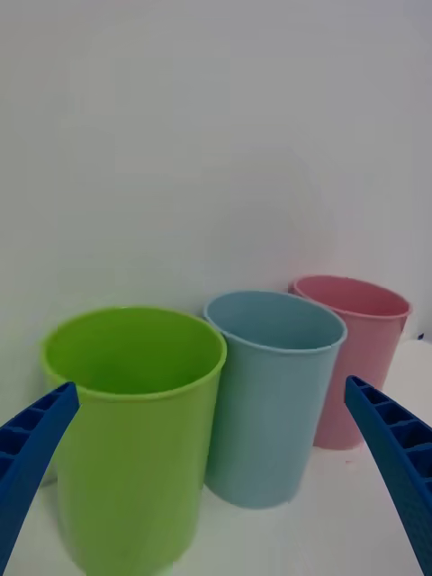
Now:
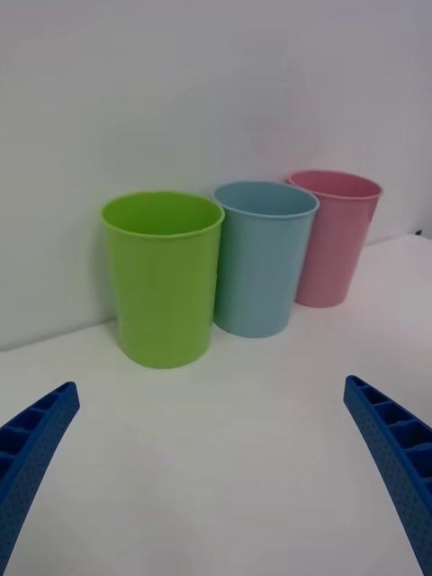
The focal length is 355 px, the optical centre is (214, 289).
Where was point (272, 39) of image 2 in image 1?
[276, 135]
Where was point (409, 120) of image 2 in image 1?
[413, 223]
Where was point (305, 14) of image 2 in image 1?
[312, 113]
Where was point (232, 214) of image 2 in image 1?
[235, 344]
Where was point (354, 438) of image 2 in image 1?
out of view
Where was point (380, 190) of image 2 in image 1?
[408, 306]
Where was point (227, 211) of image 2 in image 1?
[228, 341]
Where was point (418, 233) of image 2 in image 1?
[420, 337]
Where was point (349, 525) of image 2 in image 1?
out of view
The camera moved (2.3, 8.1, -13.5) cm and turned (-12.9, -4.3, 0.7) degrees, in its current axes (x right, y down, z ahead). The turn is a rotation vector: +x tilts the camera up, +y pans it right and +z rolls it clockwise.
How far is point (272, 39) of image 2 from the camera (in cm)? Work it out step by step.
Same point in image 1: (276, 135)
Lens distortion: small
Without the rotation = (276, 135) rotated by (12.9, 4.3, -0.7) degrees = (312, 23)
Shift in x = 312 − 272 = 40 px
Pixels from centre = 312 − 214 = 98 px
Depth = (focal length × move right − pixels from centre × move ahead) / shift = (355 × 2.3 − 98 × (-13.5)) / 40 = (816.5 − (-1323)) / 40 = 2139.5 / 40 = 53.5 cm
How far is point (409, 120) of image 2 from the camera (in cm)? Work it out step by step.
Same point in image 1: (413, 223)
Lens distortion: small
Without the rotation = (413, 223) rotated by (12.9, 4.3, -0.7) degrees = (465, 126)
Shift in x = 465 − 409 = 56 px
Pixels from centre = 465 − 214 = 251 px
Depth = (focal length × move right − pixels from centre × move ahead) / shift = (355 × 2.3 − 251 × (-13.5)) / 56 = (816.5 − (-3388.5)) / 56 = 4205 / 56 = 75.1 cm
